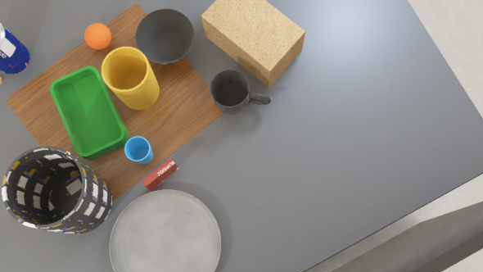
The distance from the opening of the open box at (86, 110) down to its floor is 3.2 cm.
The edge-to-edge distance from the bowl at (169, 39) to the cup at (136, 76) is 1.0 cm.
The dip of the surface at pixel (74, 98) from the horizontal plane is 0°.
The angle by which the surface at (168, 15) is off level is 68°.
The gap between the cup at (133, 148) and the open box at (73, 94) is 2.1 cm.
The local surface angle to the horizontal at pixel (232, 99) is 0°.
